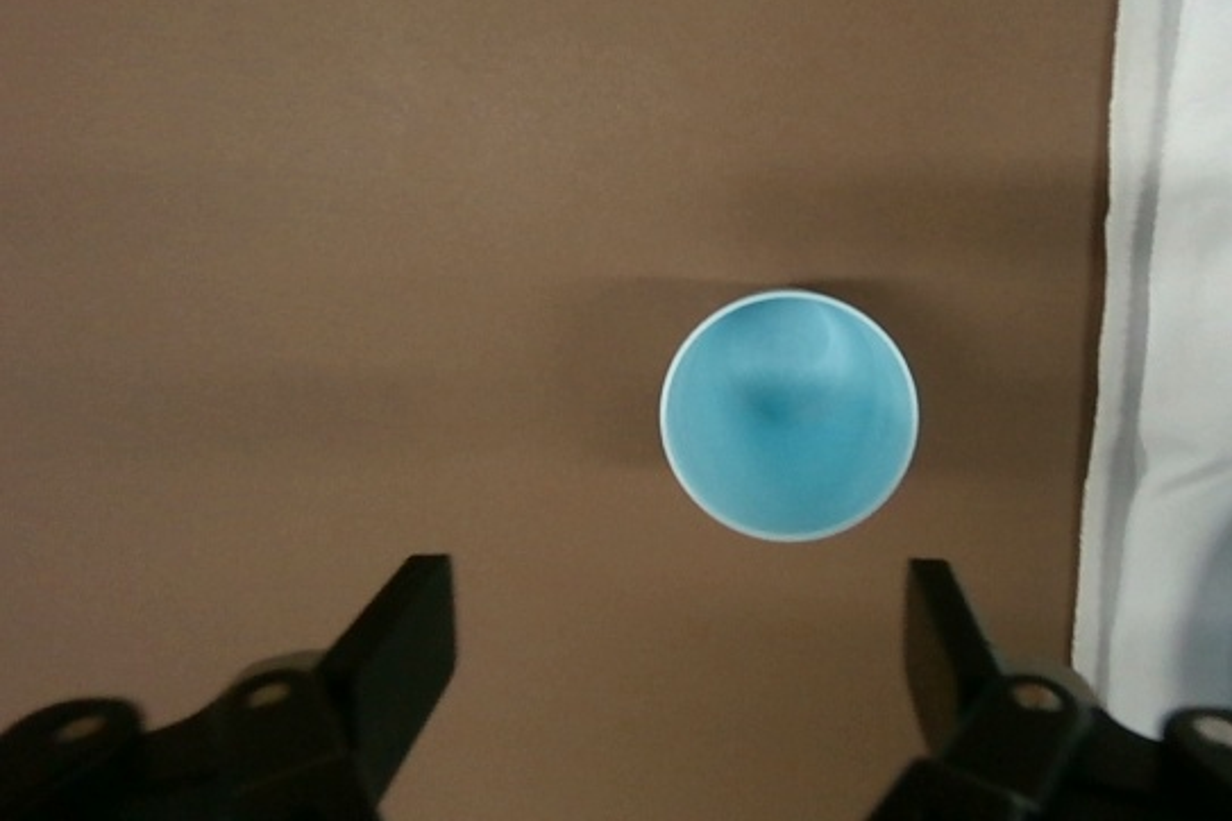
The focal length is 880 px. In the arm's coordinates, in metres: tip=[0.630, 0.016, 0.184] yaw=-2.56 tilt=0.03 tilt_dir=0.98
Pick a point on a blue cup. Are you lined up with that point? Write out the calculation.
Blue cup: pixel (792, 413)
Where the gripper would land: (717, 420)
Gap right in the image ≈ 0.027 m
Gap up in the image ≈ -0.004 m
Image right, in the arm's axes = (cos(yaw), sin(yaw)) = (cos(-2.56), sin(-2.56)) = (-0.836, -0.549)
Image up, in the arm's axes = (-sin(yaw), cos(yaw)) = (0.549, -0.836)
Move = gap right × image right + gap up × image up = 0.027 × (-0.836, -0.549) + (-0.004) × (0.549, -0.836) = (-0.025, -0.011) m
New position = tip + move = (0.630, 0.016) + (-0.025, -0.011) = (0.605, 0.005) m
Distance to move = √((-0.025)² + (-0.011)²) = 0.027 m
Lined up (within 0.02 m)? 0.027 ≥ 0.02, so no
